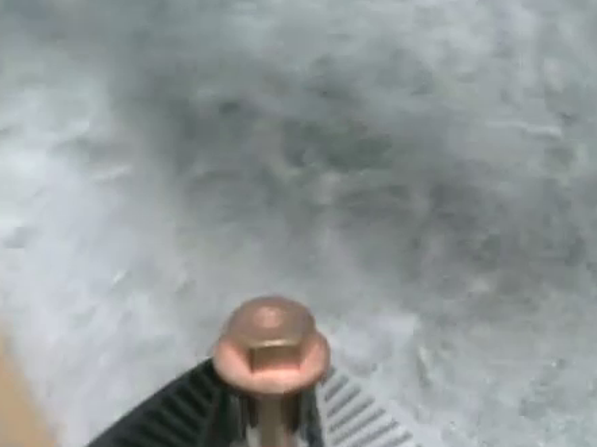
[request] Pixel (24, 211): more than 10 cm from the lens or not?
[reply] yes
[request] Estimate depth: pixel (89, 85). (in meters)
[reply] around 0.186 m
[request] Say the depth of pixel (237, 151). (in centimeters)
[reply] around 19.1 cm
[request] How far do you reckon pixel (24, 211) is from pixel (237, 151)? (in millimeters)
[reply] around 77 mm
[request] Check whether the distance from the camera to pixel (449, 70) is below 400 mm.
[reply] yes
